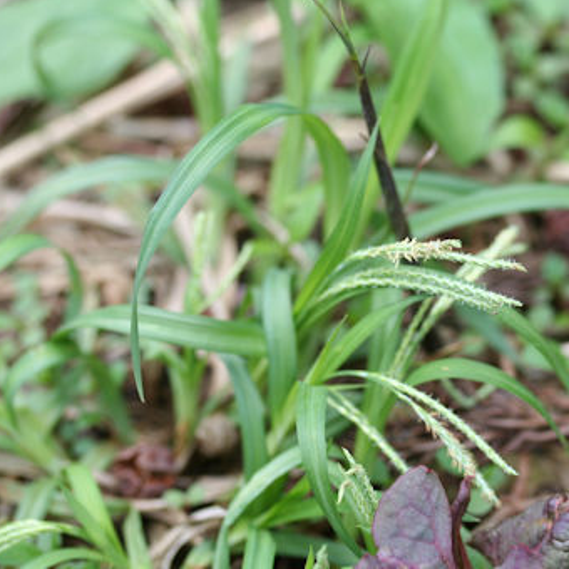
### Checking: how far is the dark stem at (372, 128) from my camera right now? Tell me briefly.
Looking through the camera, the dark stem at (372, 128) is about 0.348 m away.

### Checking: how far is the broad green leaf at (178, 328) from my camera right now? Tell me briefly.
Looking through the camera, the broad green leaf at (178, 328) is about 0.345 m away.

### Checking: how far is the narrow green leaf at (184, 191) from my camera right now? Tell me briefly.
Looking through the camera, the narrow green leaf at (184, 191) is about 0.321 m away.

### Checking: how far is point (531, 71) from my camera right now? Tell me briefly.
Looking through the camera, point (531, 71) is about 0.515 m away.

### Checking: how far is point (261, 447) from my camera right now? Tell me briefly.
Looking through the camera, point (261, 447) is about 0.353 m away.

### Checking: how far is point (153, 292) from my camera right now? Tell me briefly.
Looking through the camera, point (153, 292) is about 0.447 m away.

